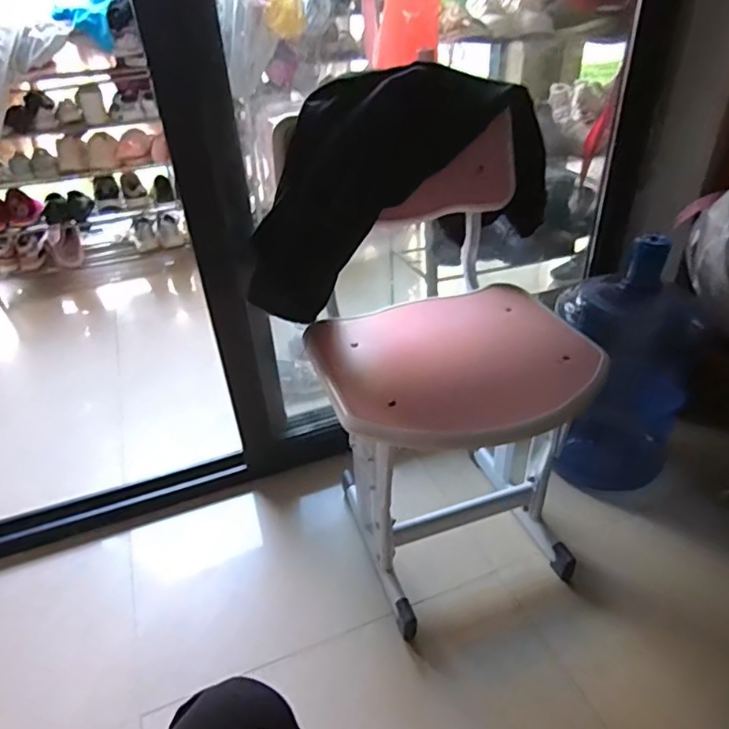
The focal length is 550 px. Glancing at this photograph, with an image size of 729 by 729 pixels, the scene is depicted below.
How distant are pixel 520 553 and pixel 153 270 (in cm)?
178.1

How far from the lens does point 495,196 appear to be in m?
0.925

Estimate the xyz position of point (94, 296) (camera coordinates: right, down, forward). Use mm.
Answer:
(-1058, -266, 2159)

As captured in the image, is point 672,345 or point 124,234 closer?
point 672,345

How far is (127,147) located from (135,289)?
0.546 metres

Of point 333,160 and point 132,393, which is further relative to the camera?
point 132,393

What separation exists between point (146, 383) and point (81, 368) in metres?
0.249

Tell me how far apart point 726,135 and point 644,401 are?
51.1 centimetres

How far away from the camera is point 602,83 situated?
1349mm

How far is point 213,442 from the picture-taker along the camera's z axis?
7.695ft

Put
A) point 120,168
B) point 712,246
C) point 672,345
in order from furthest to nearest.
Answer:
point 120,168 > point 672,345 > point 712,246

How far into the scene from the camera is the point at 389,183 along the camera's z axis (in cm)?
78.4

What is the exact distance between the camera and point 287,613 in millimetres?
1039

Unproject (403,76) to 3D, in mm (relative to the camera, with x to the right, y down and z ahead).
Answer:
(56, -417, 799)

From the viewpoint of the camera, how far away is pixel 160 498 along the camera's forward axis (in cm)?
114.4

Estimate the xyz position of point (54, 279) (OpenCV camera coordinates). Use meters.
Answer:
(-1.168, -0.319, 2.080)

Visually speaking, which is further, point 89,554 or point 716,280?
point 89,554

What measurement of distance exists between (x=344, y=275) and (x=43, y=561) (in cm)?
96.5

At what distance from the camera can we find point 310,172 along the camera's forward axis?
759 mm

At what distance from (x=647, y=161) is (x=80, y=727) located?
1424 mm

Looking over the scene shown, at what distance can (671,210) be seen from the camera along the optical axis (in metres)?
1.118

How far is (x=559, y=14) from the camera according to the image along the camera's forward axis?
1.201 m

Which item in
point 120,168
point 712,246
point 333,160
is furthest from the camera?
point 120,168
